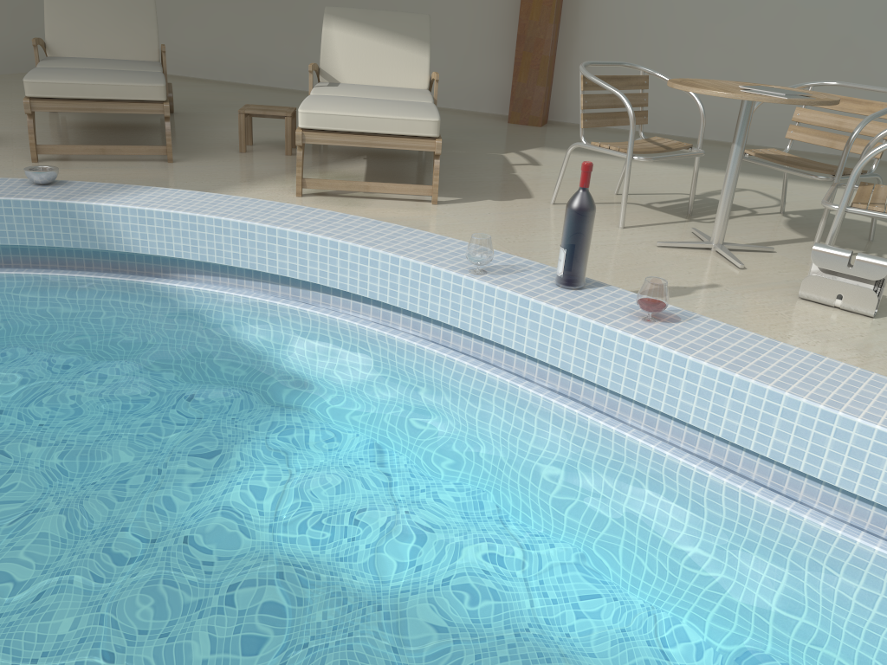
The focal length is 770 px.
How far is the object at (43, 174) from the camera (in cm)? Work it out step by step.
Opposite edges: (23, 170), (58, 170)
True size: about 15.5 cm
Size in pixels = 58 - 23 = 35 px
Distance = focal length * true size / size in pixels = 770 * 15.5 / 35 = 341.0 cm
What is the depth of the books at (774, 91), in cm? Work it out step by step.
Opposite edges: (739, 86), (809, 97)
True size: about 29.3 cm
Size in pixels = sqrt((809 - 739)^2 + (97 - 86)^2) = 71 px
Distance = focal length * true size / size in pixels = 770 * 29.3 / 71 = 317.8 cm
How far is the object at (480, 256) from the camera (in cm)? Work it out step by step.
Opposite edges: (482, 233), (478, 274)
True size: about 14.9 cm
Size in pixels = sqrt((482 - 478)^2 + (274 - 233)^2) = 41 px
Distance = focal length * true size / size in pixels = 770 * 14.9 / 41 = 279.8 cm
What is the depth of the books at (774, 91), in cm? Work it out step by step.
Opposite edges: (739, 87), (809, 97)
True size: about 30.3 cm
Size in pixels = sqrt((809 - 739)^2 + (97 - 87)^2) = 71 px
Distance = focal length * true size / size in pixels = 770 * 30.3 / 71 = 328.6 cm
